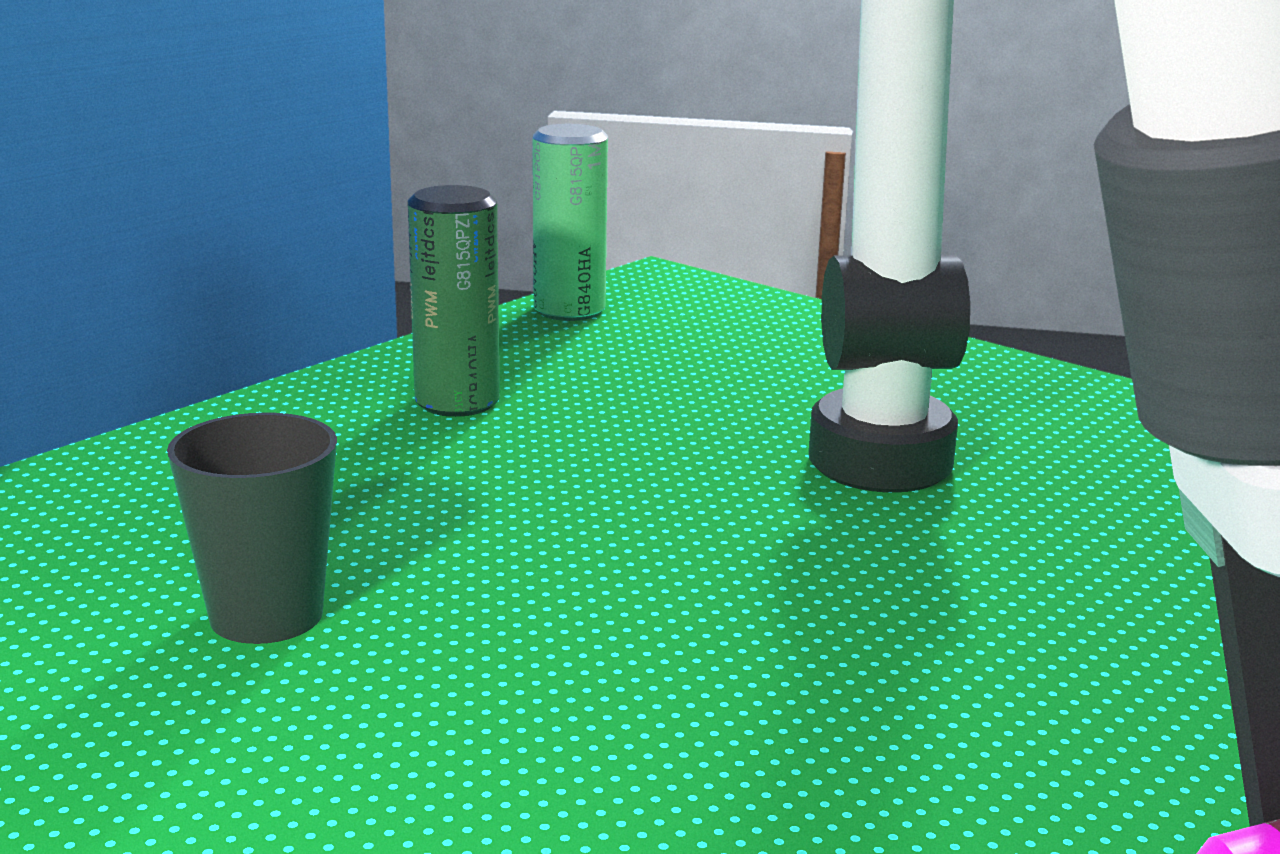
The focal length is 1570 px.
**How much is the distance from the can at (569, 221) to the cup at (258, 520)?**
Somewhere around 0.479 m.

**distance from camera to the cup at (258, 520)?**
The camera is 0.682 m from the cup at (258, 520).

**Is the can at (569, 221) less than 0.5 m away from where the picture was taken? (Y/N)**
N.

